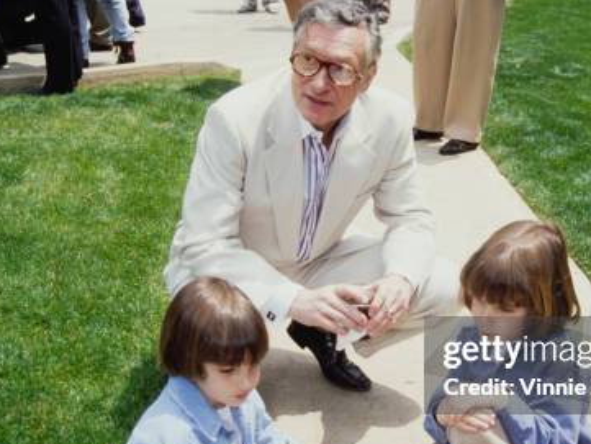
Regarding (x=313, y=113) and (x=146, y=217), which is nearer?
(x=313, y=113)

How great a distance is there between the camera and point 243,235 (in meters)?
3.16

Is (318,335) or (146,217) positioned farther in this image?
(146,217)

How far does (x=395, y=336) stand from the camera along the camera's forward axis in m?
3.57

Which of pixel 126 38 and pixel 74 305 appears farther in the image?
pixel 126 38

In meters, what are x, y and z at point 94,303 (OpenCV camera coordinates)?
(-0.76, 0.31, 3.70)

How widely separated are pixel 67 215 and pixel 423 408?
84.0 inches

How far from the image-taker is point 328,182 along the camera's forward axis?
3.02 metres

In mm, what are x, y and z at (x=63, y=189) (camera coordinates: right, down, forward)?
(-1147, -160, 4850)

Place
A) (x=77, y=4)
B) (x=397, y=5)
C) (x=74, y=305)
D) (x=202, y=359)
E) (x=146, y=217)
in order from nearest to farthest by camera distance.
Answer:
(x=202, y=359), (x=74, y=305), (x=146, y=217), (x=77, y=4), (x=397, y=5)

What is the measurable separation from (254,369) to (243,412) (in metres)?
0.19

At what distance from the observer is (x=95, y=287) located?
3.83 metres

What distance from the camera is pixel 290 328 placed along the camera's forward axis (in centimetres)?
331

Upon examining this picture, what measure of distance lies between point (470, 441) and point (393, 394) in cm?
93

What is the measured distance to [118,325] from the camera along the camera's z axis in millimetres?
3557

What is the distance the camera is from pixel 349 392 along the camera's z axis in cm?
320

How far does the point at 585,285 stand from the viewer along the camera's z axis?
4.05m

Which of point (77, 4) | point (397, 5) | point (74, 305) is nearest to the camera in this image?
point (74, 305)

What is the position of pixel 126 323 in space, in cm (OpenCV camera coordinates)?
(-62, 37, 357)

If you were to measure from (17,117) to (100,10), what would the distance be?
2.48 m

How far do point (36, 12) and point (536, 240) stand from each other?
193 inches

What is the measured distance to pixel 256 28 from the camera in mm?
10038

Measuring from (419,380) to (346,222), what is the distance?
0.60 metres
